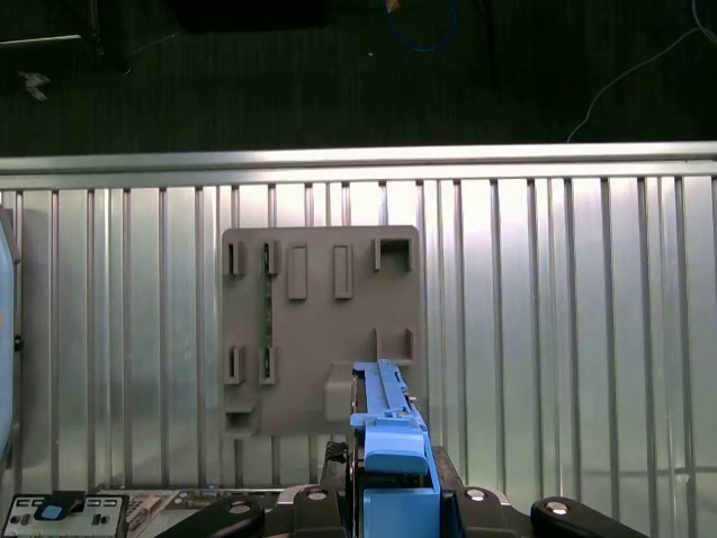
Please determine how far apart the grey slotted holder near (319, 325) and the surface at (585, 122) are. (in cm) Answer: 121 centimeters.
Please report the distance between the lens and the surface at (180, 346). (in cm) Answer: 47 centimeters.
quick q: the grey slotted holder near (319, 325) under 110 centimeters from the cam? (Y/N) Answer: Y.
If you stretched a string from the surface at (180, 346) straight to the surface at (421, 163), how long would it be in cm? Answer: 32 centimeters.
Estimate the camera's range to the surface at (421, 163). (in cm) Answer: 48 centimeters.
